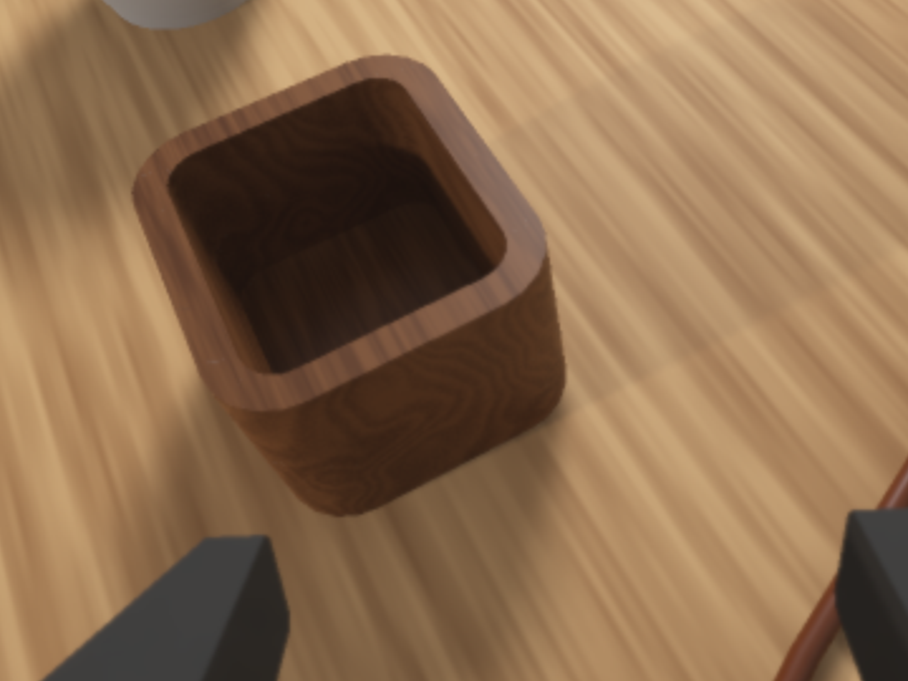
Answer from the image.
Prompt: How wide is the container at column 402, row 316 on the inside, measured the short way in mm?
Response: approx. 51 millimetres

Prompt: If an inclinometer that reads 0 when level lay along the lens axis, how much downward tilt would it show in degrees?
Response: approx. 54°

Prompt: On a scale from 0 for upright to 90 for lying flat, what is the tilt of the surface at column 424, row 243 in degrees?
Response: approx. 90°

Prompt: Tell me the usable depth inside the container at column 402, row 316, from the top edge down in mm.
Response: approx. 38 millimetres

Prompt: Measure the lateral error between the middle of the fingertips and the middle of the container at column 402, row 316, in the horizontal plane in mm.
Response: approx. 94 millimetres

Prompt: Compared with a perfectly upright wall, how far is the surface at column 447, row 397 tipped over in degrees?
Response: approx. 0°

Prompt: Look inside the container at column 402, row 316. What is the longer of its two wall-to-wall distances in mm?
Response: approx. 60 millimetres

